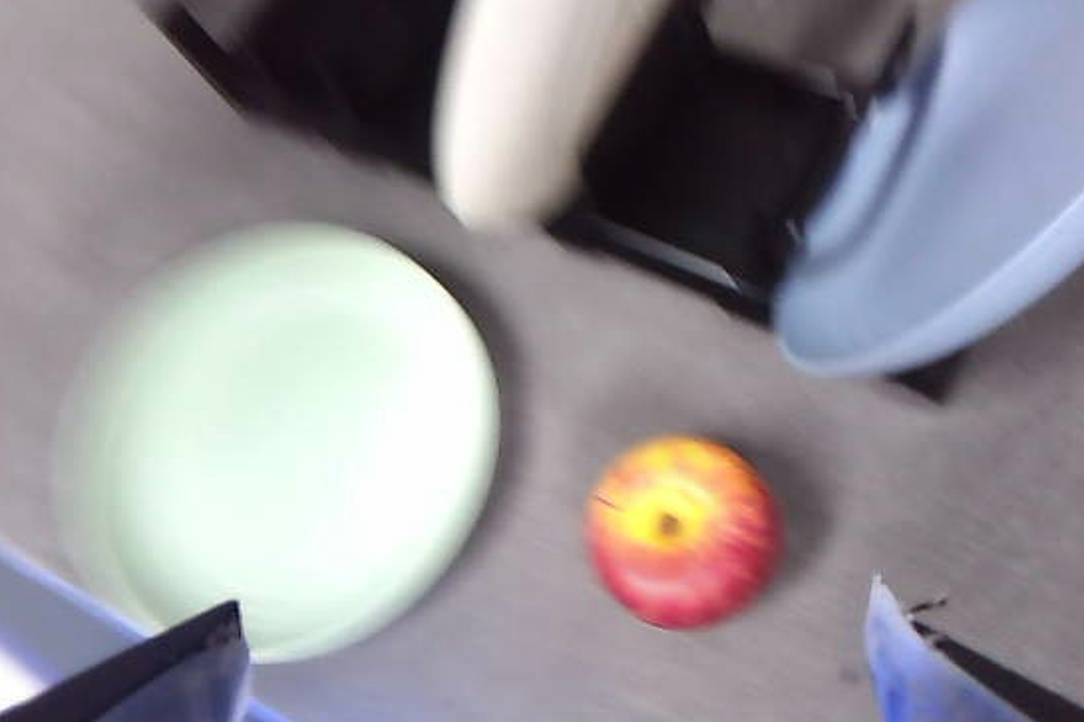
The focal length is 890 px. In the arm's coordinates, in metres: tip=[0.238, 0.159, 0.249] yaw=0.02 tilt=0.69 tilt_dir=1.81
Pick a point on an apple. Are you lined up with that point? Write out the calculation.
Apple: at (685, 532)
Spot straight below the gripper: (668, 696)
Error right in the image ≈ 0.011 m
Error up in the image ≈ 0.055 m
Image right, in the arm's axes = (cos(yaw), sin(yaw)) = (cos(0.02), sin(0.02)) = (1.000, 0.020)
Image up, in the arm's axes = (-sin(yaw), cos(yaw)) = (-0.020, 1.000)
Move = error right × image right + error up × image up = 0.011 × (1.000, 0.020) + 0.055 × (-0.020, 1.000) = (0.010, 0.055) m
Goal = tip + move = (0.238, 0.159) + (0.010, 0.055) = (0.248, 0.214) m
Distance to move = √(0.010² + 0.055²) = 0.056 m
Lined up (within 0.02 m)? 0.056 ≥ 0.02, so no
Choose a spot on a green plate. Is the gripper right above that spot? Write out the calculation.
Green plate: at (283, 438)
Spot straight below the gripper: (668, 696)
Error right in the image ≈ -0.179 m
Error up in the image ≈ 0.118 m
Image right, in the arm's axes = (cos(yaw), sin(yaw)) = (cos(0.02), sin(0.02)) = (1.000, 0.020)
Image up, in the arm's axes = (-sin(yaw), cos(yaw)) = (-0.020, 1.000)
Move = error right × image right + error up × image up = -0.179 × (1.000, 0.020) + 0.118 × (-0.020, 1.000) = (-0.181, 0.114) m
Goal = tip + move = (0.238, 0.159) + (-0.181, 0.114) = (0.057, 0.273) m
Distance to move = √((-0.181)² + 0.114²) = 0.214 m
Lined up (within 0.02 m)? 0.214 ≥ 0.02, so no
